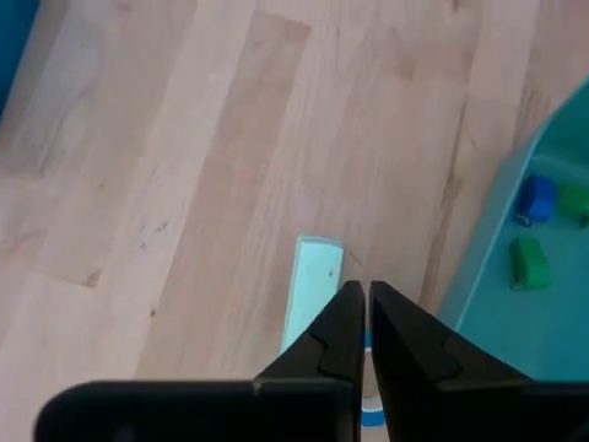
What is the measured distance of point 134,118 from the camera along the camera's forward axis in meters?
0.32

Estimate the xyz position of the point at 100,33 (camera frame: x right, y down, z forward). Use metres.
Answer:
(-0.154, -0.149, 0.329)

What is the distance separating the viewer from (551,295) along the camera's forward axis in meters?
0.30

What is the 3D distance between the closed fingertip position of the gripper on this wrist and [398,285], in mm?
202

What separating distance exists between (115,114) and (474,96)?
289 mm

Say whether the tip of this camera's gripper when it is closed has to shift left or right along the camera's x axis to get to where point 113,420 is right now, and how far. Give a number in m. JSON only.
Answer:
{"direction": "left", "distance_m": 0.036}

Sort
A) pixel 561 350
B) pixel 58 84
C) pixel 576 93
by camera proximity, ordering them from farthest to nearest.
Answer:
pixel 58 84, pixel 561 350, pixel 576 93

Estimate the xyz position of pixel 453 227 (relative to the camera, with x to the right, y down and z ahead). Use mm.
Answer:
(126, 5, 305)

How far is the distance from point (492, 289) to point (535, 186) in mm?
86

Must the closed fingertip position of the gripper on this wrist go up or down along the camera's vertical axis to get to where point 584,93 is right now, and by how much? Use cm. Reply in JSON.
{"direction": "up", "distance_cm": 9.9}

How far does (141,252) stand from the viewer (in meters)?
0.30

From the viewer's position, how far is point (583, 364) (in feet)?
0.94

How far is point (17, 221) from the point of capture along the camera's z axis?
30.6 centimetres

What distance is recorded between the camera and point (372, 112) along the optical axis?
320mm

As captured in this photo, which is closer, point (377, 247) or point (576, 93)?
point (576, 93)

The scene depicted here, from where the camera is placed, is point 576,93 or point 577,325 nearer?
point 576,93

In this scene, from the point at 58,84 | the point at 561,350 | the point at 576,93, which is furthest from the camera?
the point at 58,84

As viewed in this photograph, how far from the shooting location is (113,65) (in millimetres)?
325

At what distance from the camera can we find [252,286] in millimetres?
298

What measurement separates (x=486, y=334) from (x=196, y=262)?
0.23m

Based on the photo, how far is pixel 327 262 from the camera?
24.8 centimetres

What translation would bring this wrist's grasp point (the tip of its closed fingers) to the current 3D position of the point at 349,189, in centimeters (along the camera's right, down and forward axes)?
(2.4, -4.5, 20.2)

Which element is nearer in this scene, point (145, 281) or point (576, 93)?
point (576, 93)

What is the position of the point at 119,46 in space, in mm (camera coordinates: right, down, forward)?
(-138, -139, 328)

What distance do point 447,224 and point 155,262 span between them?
0.738ft

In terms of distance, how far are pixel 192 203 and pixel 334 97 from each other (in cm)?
14.0

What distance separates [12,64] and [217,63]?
0.496 feet
